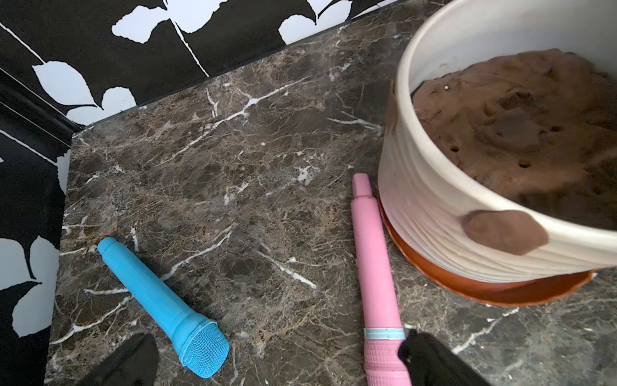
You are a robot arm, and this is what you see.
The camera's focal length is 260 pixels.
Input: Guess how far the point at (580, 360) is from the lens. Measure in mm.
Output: 267 mm.
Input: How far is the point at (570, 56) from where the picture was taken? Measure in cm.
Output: 25.5 cm.
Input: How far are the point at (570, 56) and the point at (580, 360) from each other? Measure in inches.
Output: 10.0 in.
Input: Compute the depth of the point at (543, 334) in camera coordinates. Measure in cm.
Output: 27.7 cm.
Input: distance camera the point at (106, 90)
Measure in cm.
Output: 45.2 cm.
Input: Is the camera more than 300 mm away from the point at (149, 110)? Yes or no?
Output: Yes.
